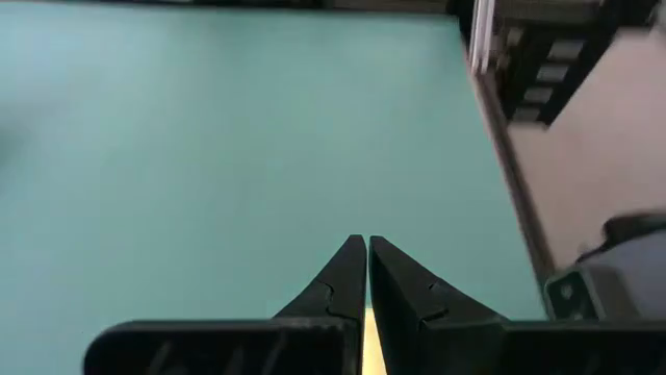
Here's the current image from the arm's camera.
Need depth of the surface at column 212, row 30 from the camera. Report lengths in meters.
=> Roughly 0.49 m.
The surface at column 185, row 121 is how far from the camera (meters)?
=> Roughly 0.38 m.
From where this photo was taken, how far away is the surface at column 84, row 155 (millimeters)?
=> Roughly 342 mm.
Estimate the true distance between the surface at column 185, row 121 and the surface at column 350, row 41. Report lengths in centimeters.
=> Roughly 26 cm.
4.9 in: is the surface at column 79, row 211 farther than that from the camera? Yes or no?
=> Yes.
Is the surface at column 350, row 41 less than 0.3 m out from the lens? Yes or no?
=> No.
